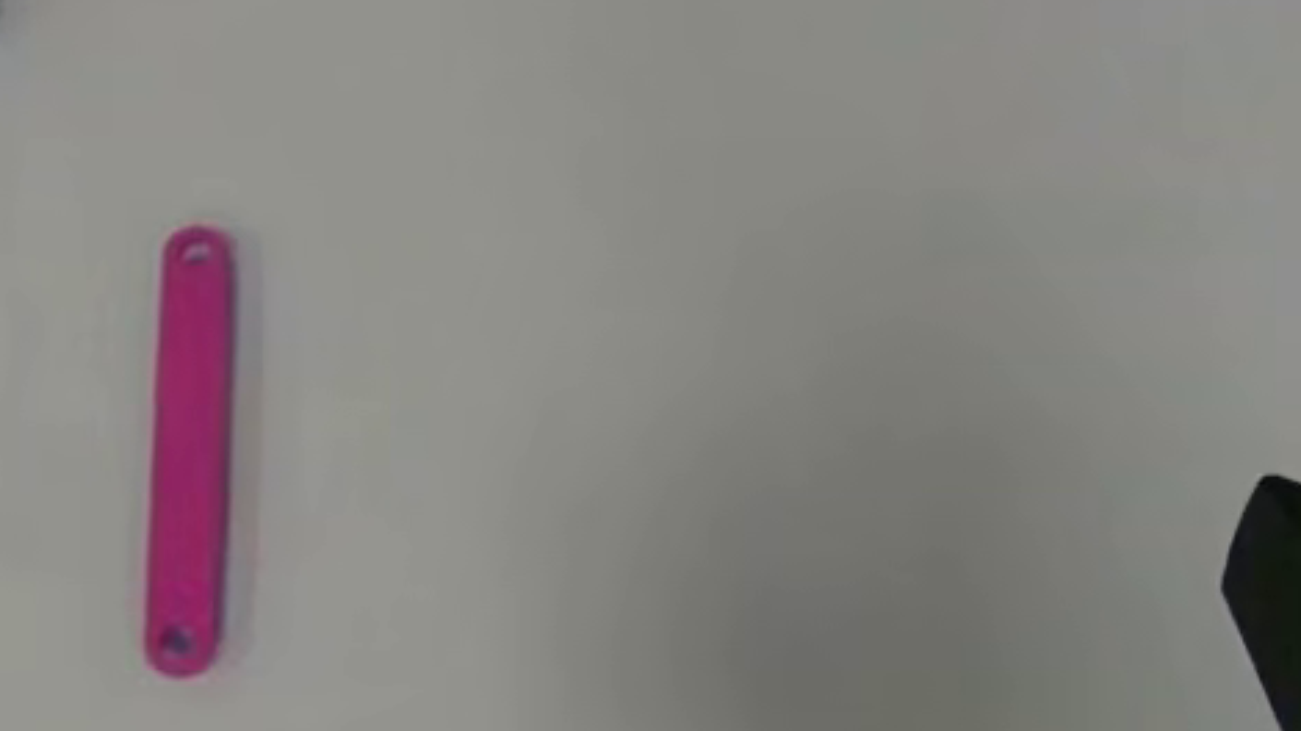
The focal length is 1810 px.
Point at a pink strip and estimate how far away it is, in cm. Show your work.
Location: (186, 497)
Opposite edges: (180, 674), (201, 226)
Apparent size = √((201 − 180)² + (674 − 226)²) = 448 px
Physical size ≈ 13.1 cm
Distance = focal length × physical size / apparent size = 1810 × 13.1 / 448 = 52.9 cm
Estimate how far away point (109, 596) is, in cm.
50.6
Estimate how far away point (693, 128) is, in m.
0.515
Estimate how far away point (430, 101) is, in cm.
53.1
